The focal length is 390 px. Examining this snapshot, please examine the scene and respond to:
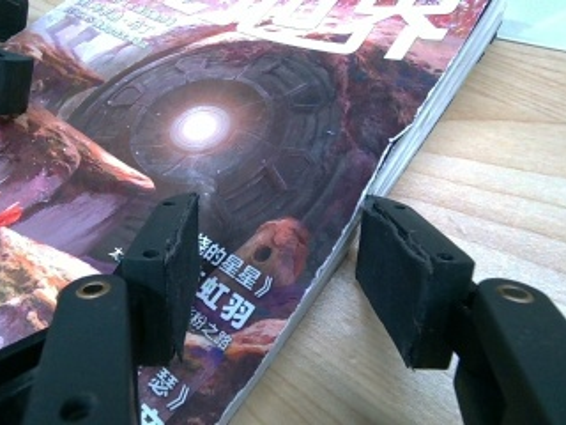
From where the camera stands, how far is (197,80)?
0.474 feet

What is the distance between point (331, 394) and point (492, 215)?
7.0cm

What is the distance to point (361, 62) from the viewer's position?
0.123 metres

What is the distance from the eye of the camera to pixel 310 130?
11.0 cm

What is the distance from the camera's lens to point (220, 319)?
0.091 meters

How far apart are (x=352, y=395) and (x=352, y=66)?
0.095m

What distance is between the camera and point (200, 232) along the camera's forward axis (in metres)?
0.098

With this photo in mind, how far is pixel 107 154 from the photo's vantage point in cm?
13.1

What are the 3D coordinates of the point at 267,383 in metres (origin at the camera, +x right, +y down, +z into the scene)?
(-0.004, 0.044, 0.098)

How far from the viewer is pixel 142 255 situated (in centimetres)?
6.7

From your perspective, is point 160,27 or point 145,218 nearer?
point 145,218

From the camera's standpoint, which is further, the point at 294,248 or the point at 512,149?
the point at 512,149

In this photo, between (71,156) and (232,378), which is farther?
(71,156)

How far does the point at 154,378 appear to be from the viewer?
8.1 cm

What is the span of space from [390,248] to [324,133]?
4.2cm

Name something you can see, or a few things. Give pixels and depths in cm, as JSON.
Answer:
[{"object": "magazine", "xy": [142, 133], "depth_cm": 12.7}]

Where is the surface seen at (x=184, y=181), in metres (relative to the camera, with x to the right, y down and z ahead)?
(-0.028, -0.009, 0.108)
